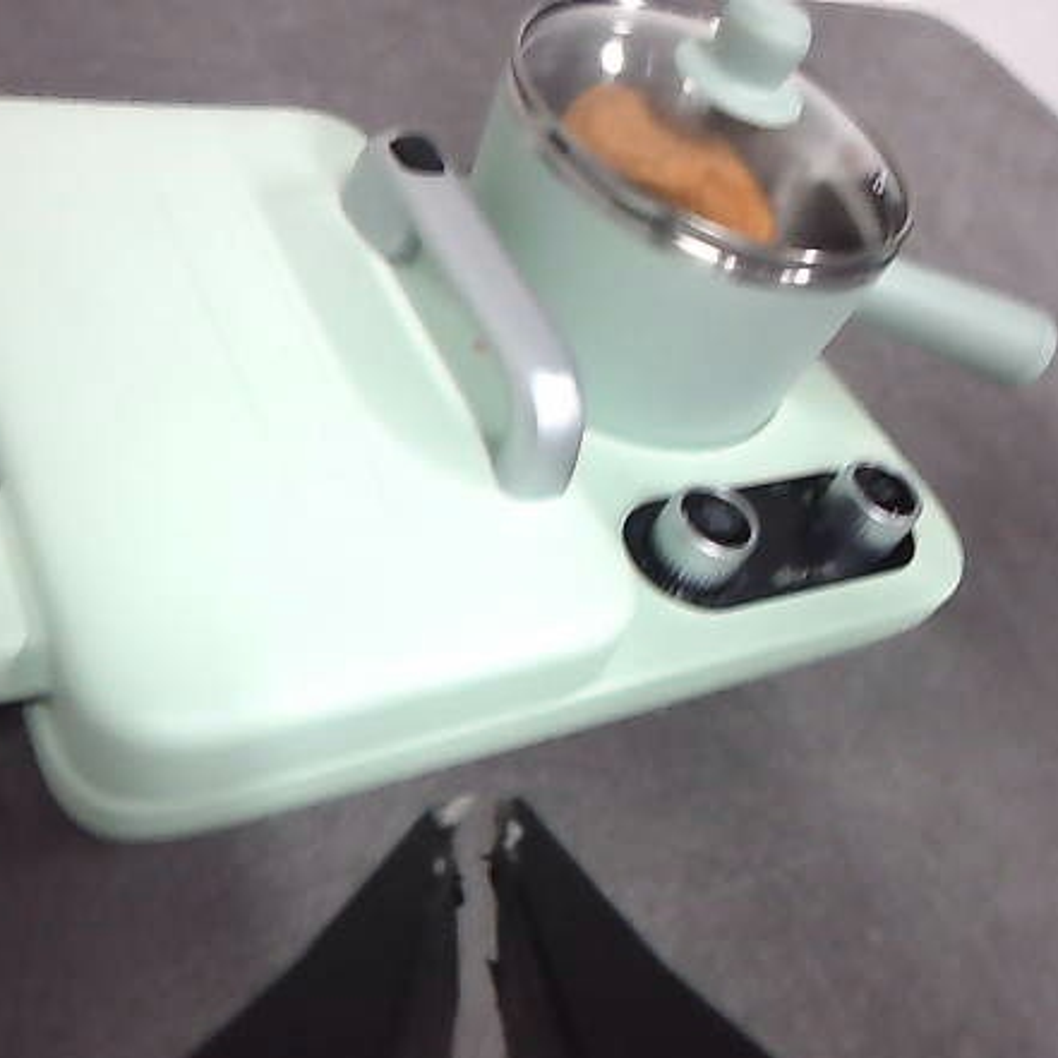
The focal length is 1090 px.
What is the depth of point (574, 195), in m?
0.352
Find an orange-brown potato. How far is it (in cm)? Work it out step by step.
Position in the image: (660, 154)
Endpoints: (576, 101), (773, 219)
Apparent span = √((773 - 576)² + (219 - 101)²) = 230 px
Real span ≈ 8.1 cm
Depth = focal length · real span / apparent span = 1090 · 8.1 / 230 = 38.4 cm
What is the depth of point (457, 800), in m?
0.361
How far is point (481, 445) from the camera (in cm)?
34.2
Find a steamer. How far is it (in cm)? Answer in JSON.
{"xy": [656, 325], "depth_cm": 36.7}
